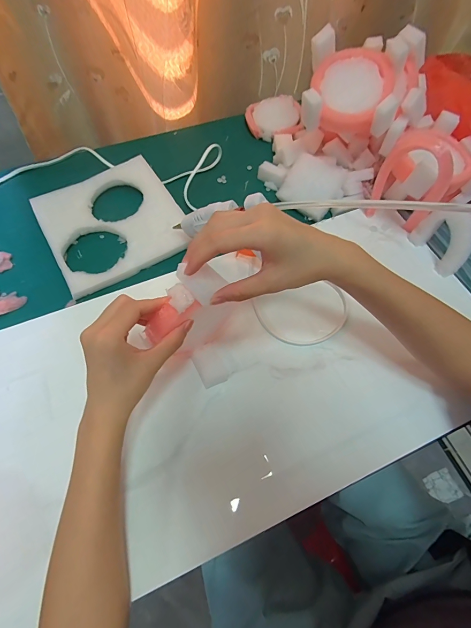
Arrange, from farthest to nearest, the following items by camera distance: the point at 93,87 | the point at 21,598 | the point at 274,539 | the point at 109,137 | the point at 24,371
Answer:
the point at 109,137 > the point at 93,87 > the point at 274,539 > the point at 24,371 > the point at 21,598

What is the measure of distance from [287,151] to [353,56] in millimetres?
133

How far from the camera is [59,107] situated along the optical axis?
0.565m

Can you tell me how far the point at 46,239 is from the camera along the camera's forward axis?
1.429 ft

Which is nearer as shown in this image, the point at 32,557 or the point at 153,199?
the point at 32,557

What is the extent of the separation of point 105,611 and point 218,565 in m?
0.220

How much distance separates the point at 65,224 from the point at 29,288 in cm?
10.0

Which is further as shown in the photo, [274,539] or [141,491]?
[274,539]

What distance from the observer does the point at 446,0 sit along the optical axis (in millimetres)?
620

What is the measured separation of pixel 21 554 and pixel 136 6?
0.657 m

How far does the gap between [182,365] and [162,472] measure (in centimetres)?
10.6

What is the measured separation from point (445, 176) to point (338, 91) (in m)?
0.182

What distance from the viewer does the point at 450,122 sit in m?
0.428

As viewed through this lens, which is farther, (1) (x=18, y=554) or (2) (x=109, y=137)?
(2) (x=109, y=137)

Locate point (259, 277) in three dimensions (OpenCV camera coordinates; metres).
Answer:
(0.018, -0.028, 0.247)

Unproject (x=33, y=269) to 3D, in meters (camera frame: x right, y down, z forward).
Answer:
(-0.263, -0.058, 0.419)

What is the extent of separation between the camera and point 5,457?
12.58 inches

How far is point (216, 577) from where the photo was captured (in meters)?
0.402

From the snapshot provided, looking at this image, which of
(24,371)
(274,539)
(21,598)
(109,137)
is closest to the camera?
(21,598)

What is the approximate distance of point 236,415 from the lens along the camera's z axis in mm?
344

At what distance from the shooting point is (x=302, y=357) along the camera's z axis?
1.189ft

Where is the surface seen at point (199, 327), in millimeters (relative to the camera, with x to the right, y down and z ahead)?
(-40, 15, 357)

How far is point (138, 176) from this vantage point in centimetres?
47.5
